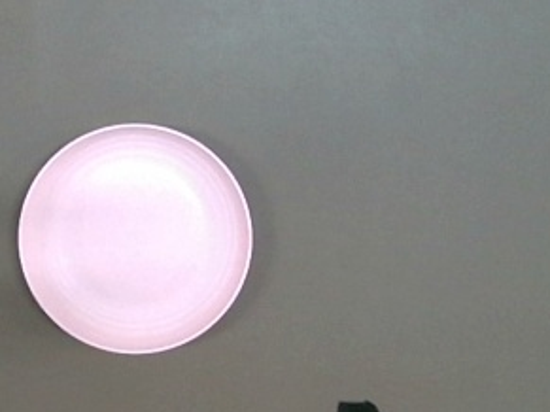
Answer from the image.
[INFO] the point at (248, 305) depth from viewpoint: 0.659 m
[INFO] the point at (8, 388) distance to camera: 0.639 m
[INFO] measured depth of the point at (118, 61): 0.608 m
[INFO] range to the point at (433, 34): 0.646 m
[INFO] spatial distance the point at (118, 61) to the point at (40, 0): 0.083 m
